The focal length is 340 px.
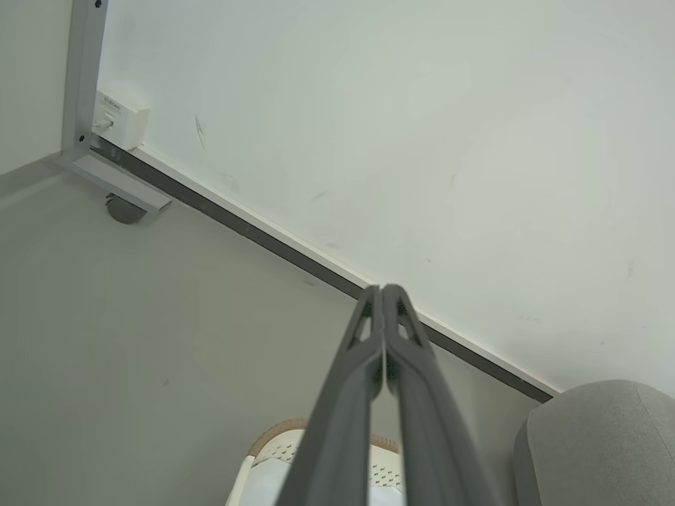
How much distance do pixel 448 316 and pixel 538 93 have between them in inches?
19.83

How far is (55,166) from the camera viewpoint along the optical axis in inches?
26.45

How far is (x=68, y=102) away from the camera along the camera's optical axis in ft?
1.87

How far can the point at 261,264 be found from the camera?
77.7 centimetres

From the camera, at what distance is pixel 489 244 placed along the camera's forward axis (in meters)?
0.69

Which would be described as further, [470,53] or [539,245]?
[539,245]

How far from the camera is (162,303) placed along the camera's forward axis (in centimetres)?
60.0

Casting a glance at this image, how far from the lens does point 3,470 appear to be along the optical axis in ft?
1.22

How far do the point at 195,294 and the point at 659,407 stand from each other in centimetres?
81.9

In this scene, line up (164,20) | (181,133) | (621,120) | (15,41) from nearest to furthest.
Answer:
(15,41), (621,120), (164,20), (181,133)

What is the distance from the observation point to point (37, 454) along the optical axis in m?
0.39

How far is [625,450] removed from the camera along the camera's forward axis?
1.467 ft

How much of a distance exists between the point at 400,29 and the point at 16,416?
2.402 ft

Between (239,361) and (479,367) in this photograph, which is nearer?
(239,361)

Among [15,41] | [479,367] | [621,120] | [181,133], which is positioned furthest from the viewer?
[479,367]

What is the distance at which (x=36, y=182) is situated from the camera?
0.65 m

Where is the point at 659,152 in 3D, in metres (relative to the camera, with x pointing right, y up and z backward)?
(0.552, 0.175, -0.523)

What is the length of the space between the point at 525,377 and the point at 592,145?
599 millimetres

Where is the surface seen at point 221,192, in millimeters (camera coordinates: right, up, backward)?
(-245, 127, -765)

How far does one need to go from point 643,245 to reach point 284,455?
750 millimetres

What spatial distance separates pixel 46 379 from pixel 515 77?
79.4 cm

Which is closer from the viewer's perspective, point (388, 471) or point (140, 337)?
point (388, 471)

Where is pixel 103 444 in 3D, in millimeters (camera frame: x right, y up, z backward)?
(-287, -235, -427)
